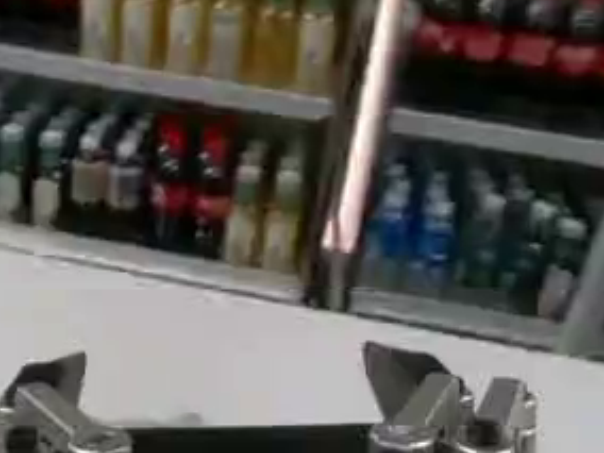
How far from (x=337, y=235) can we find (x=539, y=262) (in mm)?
371

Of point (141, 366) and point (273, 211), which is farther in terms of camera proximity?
point (273, 211)

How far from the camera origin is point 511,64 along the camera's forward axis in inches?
45.26

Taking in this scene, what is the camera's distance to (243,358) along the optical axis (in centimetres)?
40.0

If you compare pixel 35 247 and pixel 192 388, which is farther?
pixel 35 247

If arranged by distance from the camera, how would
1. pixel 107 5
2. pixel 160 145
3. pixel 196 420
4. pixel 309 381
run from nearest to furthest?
pixel 196 420 < pixel 309 381 < pixel 107 5 < pixel 160 145

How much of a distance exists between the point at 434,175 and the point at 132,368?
1024 millimetres

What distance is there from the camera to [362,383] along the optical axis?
40.0 cm

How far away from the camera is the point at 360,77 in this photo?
103.3cm

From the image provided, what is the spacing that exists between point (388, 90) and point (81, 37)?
515 mm

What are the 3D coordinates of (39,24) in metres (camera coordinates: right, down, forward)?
(-0.455, -0.349, 1.163)

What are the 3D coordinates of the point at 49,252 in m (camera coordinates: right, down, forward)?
(-0.453, 0.046, 1.215)

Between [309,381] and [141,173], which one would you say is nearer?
[309,381]

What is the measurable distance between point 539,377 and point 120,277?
0.264 metres

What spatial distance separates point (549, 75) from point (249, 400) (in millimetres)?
940

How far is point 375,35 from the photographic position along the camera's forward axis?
97.9cm

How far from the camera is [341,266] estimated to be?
118.9cm

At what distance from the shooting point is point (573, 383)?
0.442 metres

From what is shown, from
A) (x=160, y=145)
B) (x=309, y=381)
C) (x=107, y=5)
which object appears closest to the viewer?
(x=309, y=381)

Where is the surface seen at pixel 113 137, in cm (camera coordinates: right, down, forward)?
(-35.0, -16.5, 126.8)

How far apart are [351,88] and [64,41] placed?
498mm

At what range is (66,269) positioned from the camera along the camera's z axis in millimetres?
446

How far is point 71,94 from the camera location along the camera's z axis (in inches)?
54.72
